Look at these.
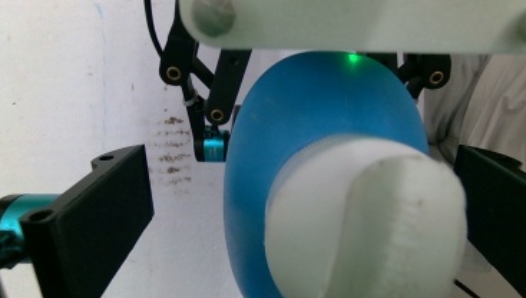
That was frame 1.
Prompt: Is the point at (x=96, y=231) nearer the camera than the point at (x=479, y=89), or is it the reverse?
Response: the point at (x=96, y=231)

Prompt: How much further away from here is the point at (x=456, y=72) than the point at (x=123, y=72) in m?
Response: 0.126 m

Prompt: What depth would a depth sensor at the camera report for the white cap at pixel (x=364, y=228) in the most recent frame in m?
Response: 0.052 m

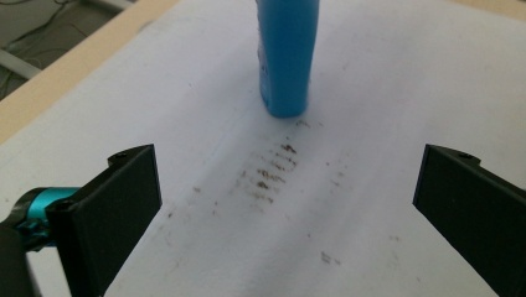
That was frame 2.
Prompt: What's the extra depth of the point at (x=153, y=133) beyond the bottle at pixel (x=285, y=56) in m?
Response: 0.072 m

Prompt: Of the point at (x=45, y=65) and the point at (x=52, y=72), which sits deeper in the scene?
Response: the point at (x=45, y=65)

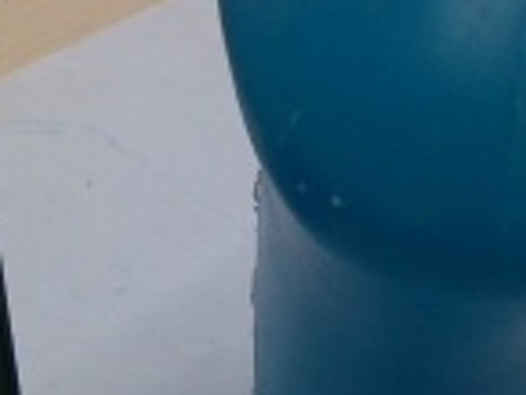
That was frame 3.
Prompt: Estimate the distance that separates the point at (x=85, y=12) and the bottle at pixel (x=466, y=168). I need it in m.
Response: 0.357 m

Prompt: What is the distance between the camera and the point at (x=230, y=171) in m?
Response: 0.284 m

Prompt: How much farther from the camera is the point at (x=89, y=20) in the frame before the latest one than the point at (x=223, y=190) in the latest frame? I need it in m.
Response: 1.185 m

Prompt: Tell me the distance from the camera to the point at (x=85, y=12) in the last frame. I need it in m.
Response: 0.391 m

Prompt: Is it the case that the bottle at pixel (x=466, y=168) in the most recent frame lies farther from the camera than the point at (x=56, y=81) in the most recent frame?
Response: no

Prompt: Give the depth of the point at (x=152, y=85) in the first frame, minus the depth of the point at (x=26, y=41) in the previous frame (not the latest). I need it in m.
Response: -1.114 m

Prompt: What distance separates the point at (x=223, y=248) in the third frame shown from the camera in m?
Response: 0.256 m

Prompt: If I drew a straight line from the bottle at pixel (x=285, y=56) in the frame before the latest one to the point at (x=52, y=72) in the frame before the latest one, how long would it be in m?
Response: 0.348 m

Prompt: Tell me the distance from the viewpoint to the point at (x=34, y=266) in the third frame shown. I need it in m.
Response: 0.251 m

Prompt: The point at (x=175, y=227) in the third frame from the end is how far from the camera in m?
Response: 0.293 m

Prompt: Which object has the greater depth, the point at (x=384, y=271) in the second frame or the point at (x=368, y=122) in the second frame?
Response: the point at (x=368, y=122) in the second frame

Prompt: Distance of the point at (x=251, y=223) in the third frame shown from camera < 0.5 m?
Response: yes

